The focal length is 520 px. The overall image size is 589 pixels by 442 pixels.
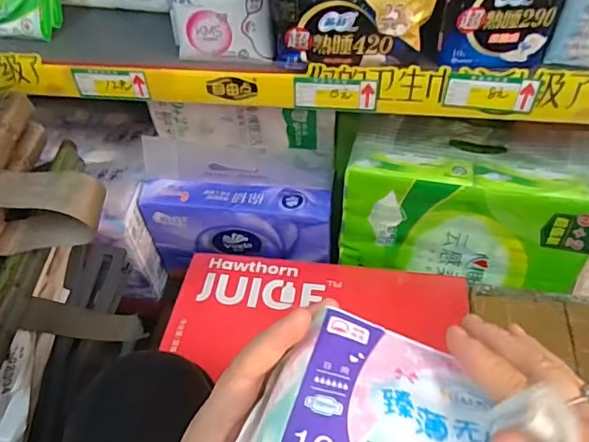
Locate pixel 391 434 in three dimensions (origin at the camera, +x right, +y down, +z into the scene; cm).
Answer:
(4.0, 8.9, 21.3)

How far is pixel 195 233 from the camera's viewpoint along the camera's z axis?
0.763m

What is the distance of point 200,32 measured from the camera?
56.4cm

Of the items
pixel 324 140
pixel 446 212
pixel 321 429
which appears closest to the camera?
pixel 321 429

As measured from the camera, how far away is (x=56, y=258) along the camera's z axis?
2.114 feet

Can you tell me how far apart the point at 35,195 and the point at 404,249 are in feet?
1.496

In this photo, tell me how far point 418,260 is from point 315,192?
16.7cm

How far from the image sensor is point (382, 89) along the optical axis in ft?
1.845

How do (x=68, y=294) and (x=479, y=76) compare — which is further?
(x=68, y=294)

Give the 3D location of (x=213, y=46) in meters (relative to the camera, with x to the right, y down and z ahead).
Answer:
(-0.087, -0.186, 0.577)

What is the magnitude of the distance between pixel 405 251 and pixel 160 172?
0.357 meters

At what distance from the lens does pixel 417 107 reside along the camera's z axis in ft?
1.884

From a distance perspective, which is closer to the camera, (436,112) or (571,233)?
(436,112)

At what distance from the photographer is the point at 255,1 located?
21.13 inches

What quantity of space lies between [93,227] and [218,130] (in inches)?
13.09

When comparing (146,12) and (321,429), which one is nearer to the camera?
(321,429)

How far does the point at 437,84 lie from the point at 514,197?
0.570 ft

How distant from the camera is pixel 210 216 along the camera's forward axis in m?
0.736

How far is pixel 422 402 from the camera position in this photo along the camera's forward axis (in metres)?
0.231

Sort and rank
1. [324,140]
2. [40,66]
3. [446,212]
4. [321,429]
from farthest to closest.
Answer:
[324,140] → [446,212] → [40,66] → [321,429]

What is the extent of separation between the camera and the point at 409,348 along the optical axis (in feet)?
0.847

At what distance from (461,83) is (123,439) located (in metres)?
0.471

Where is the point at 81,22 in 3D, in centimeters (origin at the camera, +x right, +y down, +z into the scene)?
(-27.0, -24.9, 67.4)
